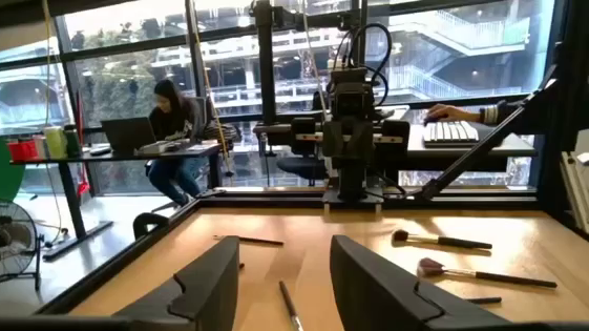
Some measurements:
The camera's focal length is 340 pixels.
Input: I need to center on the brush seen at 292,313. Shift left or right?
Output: right
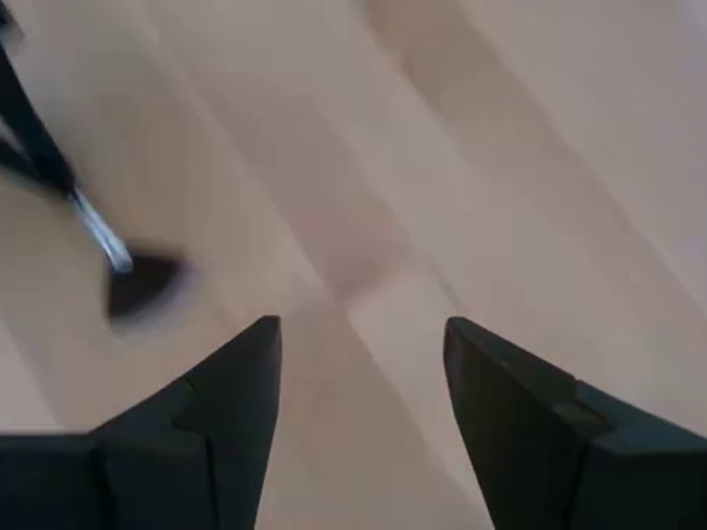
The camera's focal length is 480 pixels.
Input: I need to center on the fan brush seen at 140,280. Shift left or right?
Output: left
